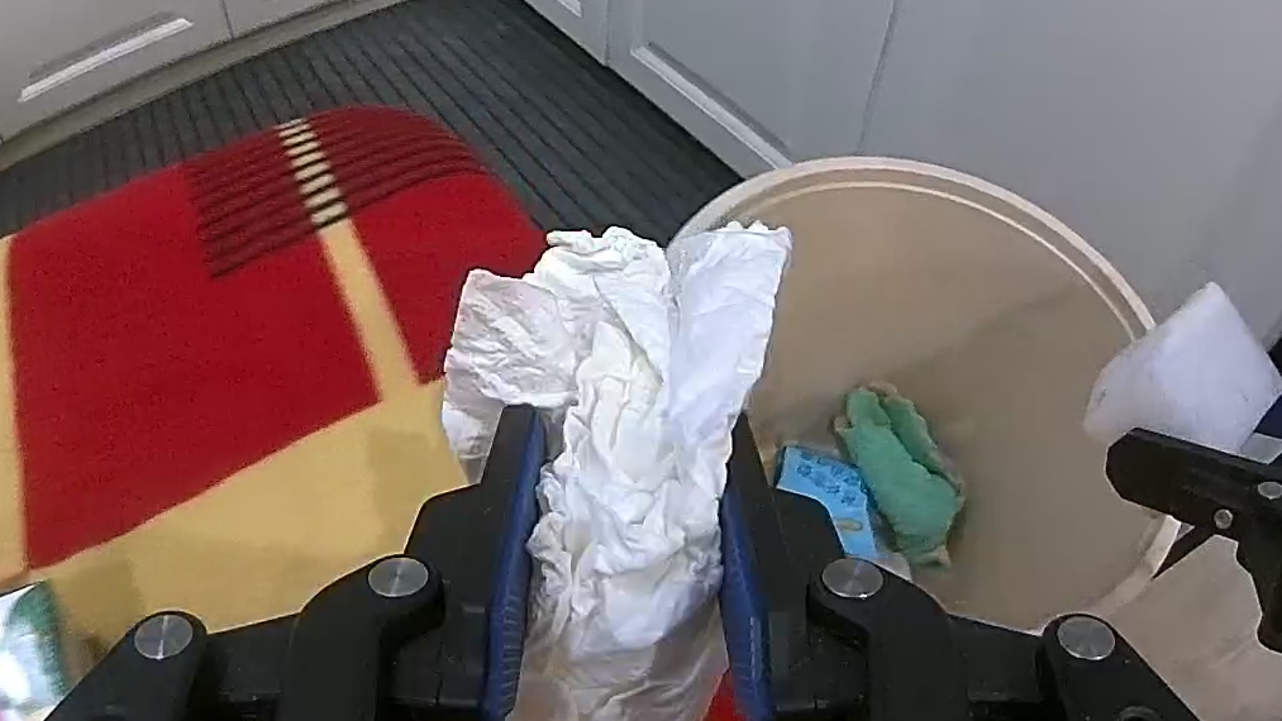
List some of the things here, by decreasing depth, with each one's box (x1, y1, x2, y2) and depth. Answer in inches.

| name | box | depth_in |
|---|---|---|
| green crumpled cloth | [835, 386, 963, 563] | 18.3 |
| beige trash bin | [683, 158, 1177, 630] | 16.9 |

